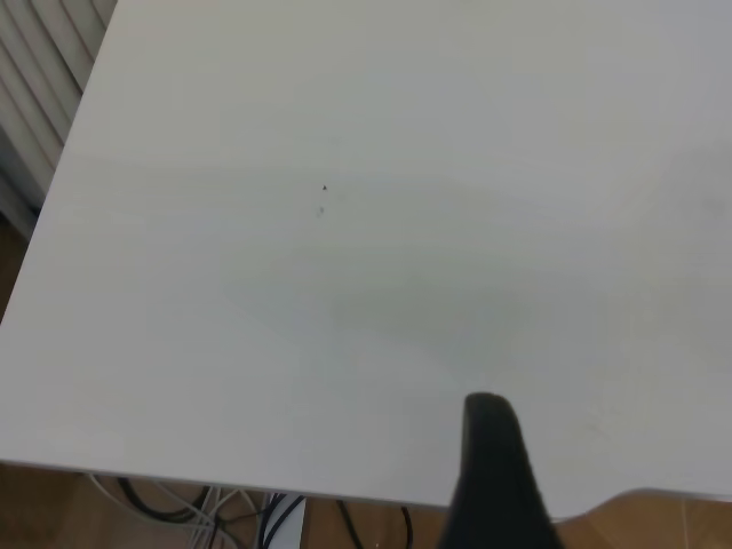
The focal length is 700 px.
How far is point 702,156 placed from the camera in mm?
566

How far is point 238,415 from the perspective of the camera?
47.3 cm

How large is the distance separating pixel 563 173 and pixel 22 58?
69.6 cm

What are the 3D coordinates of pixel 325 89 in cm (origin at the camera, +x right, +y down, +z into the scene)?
(-4.2, -16.6, 60.3)

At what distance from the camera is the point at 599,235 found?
0.53 meters

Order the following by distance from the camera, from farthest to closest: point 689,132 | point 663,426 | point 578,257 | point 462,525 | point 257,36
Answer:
1. point 257,36
2. point 689,132
3. point 578,257
4. point 663,426
5. point 462,525

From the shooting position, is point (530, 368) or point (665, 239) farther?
point (665, 239)

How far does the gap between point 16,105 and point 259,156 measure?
520 millimetres

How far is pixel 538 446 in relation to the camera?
1.515ft

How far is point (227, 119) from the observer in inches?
23.21

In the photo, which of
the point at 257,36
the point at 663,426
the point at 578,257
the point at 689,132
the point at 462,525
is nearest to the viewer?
the point at 462,525

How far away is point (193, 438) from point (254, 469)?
1.83 inches

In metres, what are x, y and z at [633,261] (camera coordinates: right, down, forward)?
(0.192, -0.016, 0.523)

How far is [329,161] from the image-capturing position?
0.57 m

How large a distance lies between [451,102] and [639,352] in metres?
0.26

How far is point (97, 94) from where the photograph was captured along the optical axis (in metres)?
0.60

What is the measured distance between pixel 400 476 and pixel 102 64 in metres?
0.44

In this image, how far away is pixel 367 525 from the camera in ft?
4.06

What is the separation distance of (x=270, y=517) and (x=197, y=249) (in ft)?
2.79

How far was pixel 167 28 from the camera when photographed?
2.093 ft

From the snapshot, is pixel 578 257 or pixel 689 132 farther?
pixel 689 132

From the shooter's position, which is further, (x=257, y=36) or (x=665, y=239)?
(x=257, y=36)

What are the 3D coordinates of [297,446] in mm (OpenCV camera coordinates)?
(-50, 108, 463)
